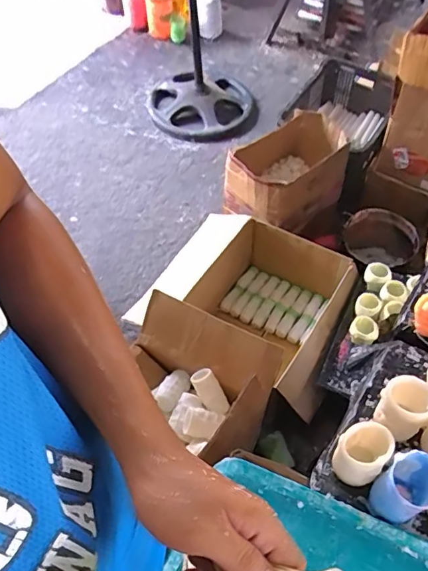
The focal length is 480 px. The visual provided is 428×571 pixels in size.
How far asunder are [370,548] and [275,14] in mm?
2590

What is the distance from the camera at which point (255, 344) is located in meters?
1.154

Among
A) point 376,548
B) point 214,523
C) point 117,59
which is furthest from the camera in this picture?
point 117,59

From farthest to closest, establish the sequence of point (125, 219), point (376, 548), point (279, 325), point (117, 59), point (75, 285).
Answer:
point (117, 59) > point (125, 219) > point (279, 325) > point (376, 548) > point (75, 285)

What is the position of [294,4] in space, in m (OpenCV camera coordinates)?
(0.382, -1.209, 2.457)

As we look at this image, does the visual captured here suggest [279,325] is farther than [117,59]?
No

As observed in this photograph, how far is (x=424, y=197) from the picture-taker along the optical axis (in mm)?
1761

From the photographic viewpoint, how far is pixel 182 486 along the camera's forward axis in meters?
0.290

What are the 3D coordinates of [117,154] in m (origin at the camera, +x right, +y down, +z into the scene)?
(-0.361, -0.480, 2.101)

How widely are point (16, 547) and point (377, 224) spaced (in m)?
1.598

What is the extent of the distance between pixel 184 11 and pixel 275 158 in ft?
3.337

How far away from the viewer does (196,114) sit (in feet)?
7.160

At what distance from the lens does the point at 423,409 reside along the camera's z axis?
65.1 cm

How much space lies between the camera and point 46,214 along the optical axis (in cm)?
41.7

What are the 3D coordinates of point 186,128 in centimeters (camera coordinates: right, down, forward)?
(-9.3, -60.2, 216.6)

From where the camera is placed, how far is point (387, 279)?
138.8 cm

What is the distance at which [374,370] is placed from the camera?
29.66 inches

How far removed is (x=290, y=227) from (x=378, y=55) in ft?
3.796

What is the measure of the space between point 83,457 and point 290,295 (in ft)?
4.383

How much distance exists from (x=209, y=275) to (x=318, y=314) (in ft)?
1.362

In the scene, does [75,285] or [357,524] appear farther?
[357,524]

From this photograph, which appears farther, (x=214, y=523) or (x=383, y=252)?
(x=383, y=252)

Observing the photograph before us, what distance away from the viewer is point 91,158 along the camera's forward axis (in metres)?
2.092
